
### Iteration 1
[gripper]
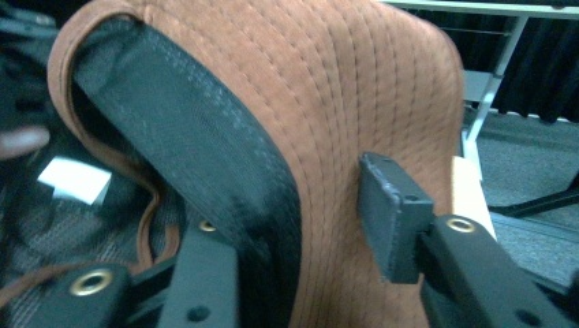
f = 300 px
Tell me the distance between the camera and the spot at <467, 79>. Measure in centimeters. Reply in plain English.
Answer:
In camera coordinates, the spot at <467, 79> has a depth of 151.1 cm.

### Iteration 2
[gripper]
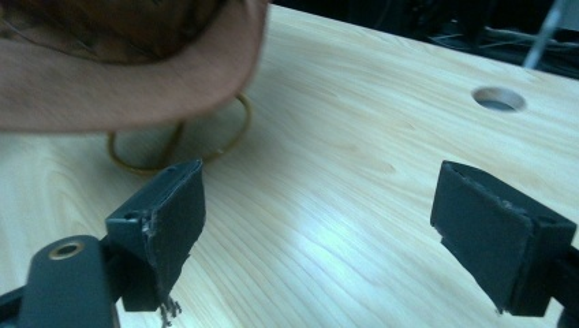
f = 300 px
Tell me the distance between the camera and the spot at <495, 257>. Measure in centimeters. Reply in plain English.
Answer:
Relative to the camera, the spot at <495, 257> sits at a depth of 7.1 cm.
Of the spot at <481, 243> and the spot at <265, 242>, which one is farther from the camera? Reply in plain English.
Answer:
When the spot at <265, 242> and the spot at <481, 243> are compared by camera distance, the farther is the spot at <265, 242>.
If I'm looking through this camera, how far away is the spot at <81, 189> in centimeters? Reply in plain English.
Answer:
Along the camera's viewing axis, the spot at <81, 189> is 27.5 cm out.
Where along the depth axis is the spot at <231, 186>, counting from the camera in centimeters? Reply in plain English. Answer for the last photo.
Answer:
The spot at <231, 186> is at a depth of 26.3 cm.
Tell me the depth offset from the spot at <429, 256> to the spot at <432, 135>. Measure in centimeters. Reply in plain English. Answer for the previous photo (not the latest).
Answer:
Subtracting the depth of the spot at <429, 256> from that of the spot at <432, 135> gives 4.4 cm.
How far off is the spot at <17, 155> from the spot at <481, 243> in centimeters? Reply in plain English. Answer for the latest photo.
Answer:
As the crow flies, the spot at <481, 243> to the spot at <17, 155> is 42.4 cm.
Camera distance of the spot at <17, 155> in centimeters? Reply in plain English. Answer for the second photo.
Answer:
As far as I can tell, the spot at <17, 155> is 32.0 cm from the camera.
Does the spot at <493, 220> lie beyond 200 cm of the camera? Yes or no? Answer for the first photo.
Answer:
no
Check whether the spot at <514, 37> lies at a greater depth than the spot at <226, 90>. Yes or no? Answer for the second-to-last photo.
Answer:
yes
